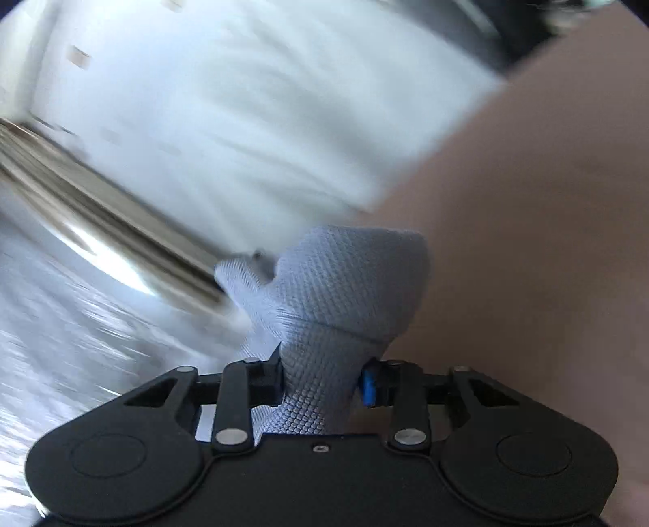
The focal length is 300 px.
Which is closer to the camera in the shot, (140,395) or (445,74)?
(140,395)

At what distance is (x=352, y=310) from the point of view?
0.361 ft

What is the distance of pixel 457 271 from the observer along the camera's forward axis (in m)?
0.257

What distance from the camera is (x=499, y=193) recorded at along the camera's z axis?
25.6 centimetres

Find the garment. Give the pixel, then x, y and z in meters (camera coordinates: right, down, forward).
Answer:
[337, 292], at (0.006, 0.005, 0.111)

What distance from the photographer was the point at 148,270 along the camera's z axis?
3.328ft

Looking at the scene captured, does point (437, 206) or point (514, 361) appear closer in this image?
point (514, 361)

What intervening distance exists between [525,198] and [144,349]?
116.2 cm

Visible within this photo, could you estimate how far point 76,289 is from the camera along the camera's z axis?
34.79 inches

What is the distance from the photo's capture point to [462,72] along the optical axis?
20.78 inches

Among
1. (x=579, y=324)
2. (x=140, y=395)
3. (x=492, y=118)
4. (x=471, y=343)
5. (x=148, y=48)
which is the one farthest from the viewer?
(x=148, y=48)

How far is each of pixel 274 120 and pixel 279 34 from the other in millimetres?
246

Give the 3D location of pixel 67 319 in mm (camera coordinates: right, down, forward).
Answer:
(-899, 141, 797)

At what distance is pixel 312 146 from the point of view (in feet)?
2.139

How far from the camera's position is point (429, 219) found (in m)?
0.333

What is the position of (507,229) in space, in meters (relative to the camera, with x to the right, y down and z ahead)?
(0.165, -0.045, 0.229)

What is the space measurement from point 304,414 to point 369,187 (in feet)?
2.081

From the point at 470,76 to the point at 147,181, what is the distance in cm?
122.8
